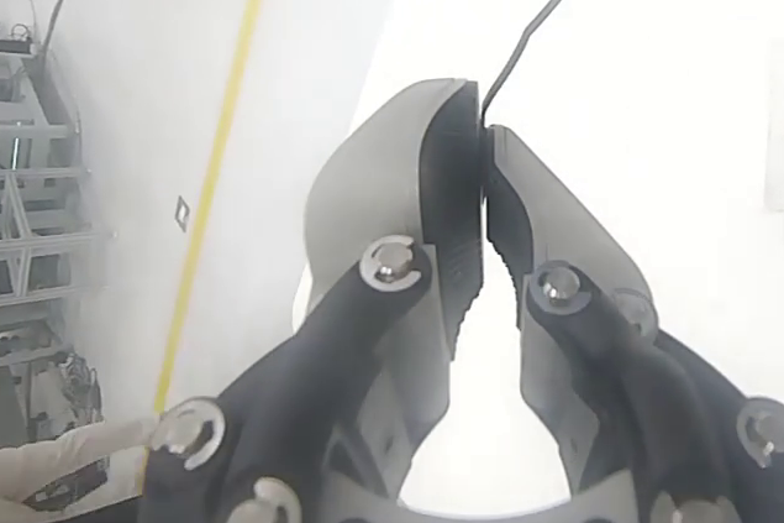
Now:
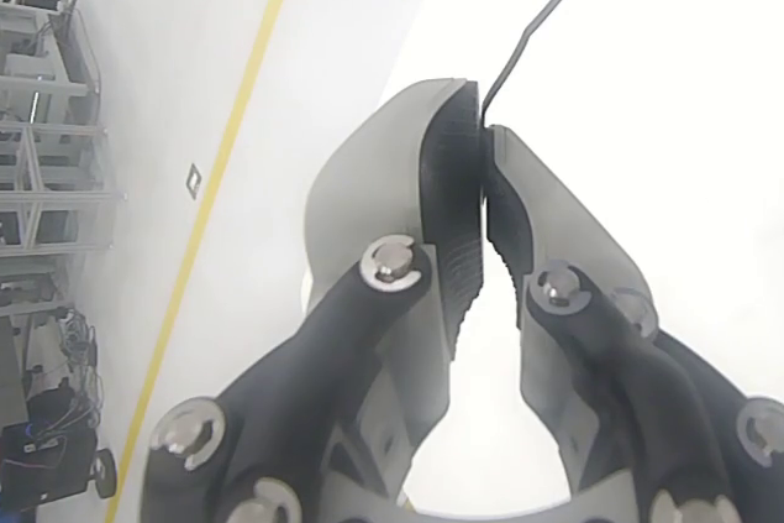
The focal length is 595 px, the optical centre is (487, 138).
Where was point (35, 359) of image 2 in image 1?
[38, 406]
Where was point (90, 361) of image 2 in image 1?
[94, 404]
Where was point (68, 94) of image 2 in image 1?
[49, 137]
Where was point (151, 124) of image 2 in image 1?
[134, 160]
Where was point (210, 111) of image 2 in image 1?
[193, 142]
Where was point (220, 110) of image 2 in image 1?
[203, 140]
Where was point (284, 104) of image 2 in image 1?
[266, 129]
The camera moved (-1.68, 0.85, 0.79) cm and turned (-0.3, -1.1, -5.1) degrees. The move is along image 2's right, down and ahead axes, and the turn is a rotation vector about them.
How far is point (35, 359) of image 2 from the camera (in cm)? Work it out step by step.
In image 1: (38, 406)
Lens distortion: too large to triangulate
Depth: about 391.3 cm
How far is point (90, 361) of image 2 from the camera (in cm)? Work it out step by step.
In image 1: (94, 404)
Lens distortion: too large to triangulate
Depth: about 343.3 cm
